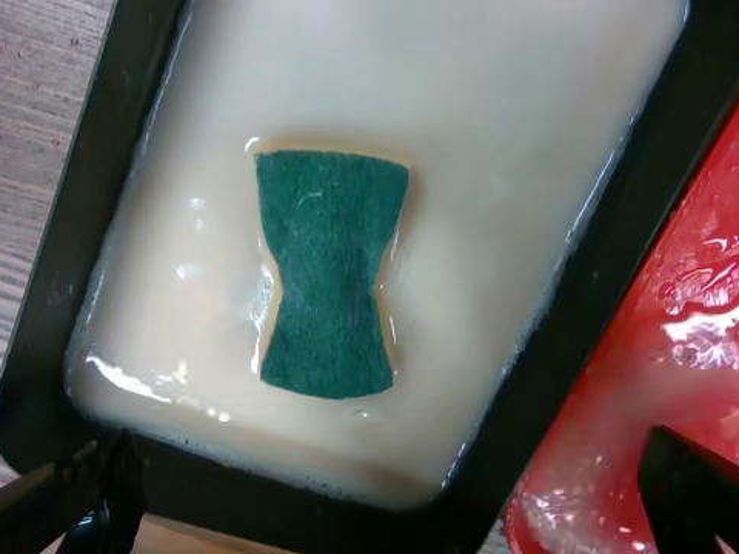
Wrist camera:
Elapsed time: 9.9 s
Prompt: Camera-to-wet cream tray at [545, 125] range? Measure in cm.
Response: 19.4 centimetres

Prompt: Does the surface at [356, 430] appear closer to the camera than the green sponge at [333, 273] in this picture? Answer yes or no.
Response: no

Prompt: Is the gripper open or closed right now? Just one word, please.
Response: Open

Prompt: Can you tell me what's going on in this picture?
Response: A sponge with a green scouring surface and pale yellow edges sits in a dark tray of cloudy, whitish liquid. A shiny, wet red object is to the right, and a grey wood-grain surface shows at the left. Dark gripper fingers reach in at the lower corners.

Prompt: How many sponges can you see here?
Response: There is one sponge.

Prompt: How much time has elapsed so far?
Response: The elapsed time is 9.9 s.

